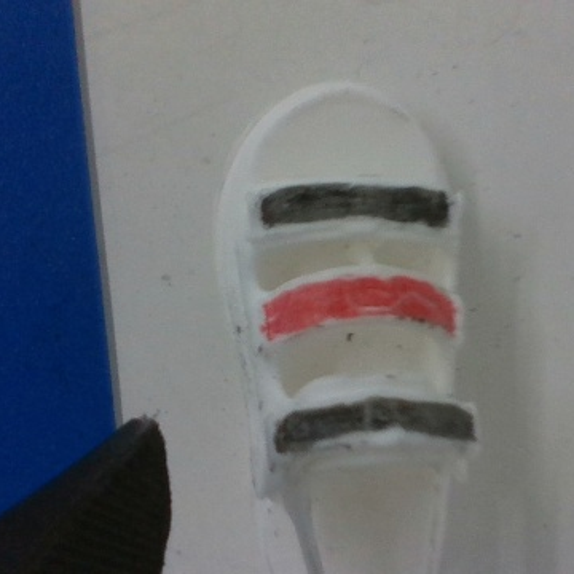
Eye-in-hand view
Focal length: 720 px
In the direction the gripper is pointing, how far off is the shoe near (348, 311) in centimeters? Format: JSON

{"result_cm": 3.7}

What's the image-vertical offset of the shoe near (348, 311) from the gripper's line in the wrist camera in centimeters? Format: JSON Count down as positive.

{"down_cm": -1.6}

